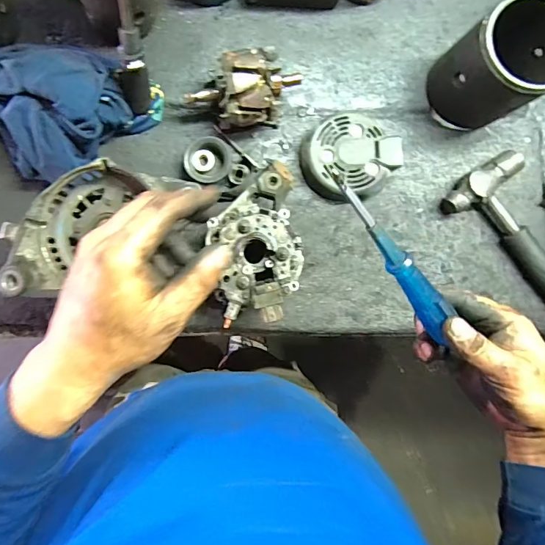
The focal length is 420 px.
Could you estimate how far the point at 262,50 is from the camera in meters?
0.467

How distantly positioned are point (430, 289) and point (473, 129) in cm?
34.1

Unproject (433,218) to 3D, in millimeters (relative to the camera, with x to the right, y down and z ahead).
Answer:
(205, -74, 570)

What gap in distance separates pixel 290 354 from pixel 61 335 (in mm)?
1105

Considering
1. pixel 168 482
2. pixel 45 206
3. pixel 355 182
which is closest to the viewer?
pixel 168 482

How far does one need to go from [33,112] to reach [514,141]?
24.07 inches

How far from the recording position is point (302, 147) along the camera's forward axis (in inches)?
20.88

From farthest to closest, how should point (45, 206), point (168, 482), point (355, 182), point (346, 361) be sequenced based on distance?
point (346, 361) > point (355, 182) > point (45, 206) > point (168, 482)

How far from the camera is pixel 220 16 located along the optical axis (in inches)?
20.69

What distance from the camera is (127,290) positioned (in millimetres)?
237

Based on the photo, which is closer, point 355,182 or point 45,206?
point 45,206

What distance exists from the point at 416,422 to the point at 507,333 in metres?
1.133

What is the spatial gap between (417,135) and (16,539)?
59.5 centimetres

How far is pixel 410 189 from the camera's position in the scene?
0.564m

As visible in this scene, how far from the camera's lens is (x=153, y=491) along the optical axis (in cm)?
24.4

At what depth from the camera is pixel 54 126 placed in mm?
428

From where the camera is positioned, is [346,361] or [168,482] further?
[346,361]

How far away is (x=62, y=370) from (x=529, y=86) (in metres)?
0.519

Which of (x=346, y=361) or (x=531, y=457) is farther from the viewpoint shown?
(x=346, y=361)

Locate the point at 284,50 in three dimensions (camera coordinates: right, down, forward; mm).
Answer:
(13, -296, 538)

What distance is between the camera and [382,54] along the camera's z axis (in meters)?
0.562

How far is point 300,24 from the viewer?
1.776 feet

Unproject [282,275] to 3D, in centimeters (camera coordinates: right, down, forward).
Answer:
(0.8, 0.1, 44.9)
